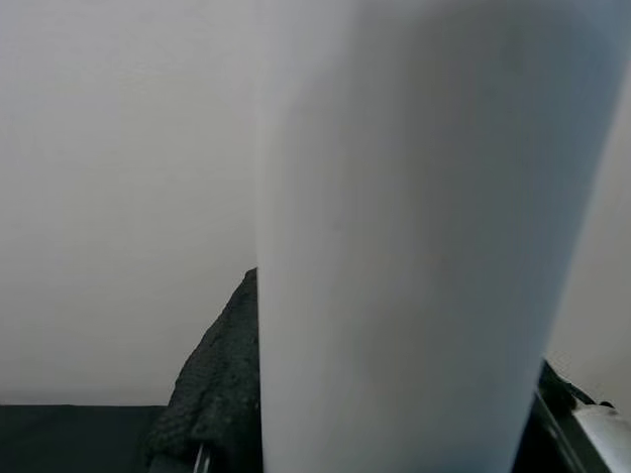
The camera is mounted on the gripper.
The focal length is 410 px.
**Question:** Find the distance between the spot at pixel (414, 225) and the camera.
A: 16 mm B: 51 mm C: 9 mm D: 28 mm
**Answer:** B

**Question:** Find the distance between the spot at pixel (392, 137) and the camera.
A: 324 mm B: 48 mm C: 172 mm D: 91 mm
**Answer:** B

**Question:** Find the distance between the spot at pixel (563, 23) and the camera.
A: 47 mm B: 92 mm
**Answer:** A

**Question:** Find the distance between the spot at pixel (518, 306) and the camera.
A: 13 mm B: 28 mm C: 61 mm
**Answer:** C

**Question:** Find the distance between the spot at pixel (383, 339) and the camera.
A: 57 mm B: 84 mm
**Answer:** A

**Question:** Find the distance between the spot at pixel (333, 180) and the camera.
A: 26 mm B: 52 mm
**Answer:** B

**Question:** From this vantage point, how far off is the spot at pixel (378, 313)?
A: 98 mm B: 55 mm
**Answer:** B

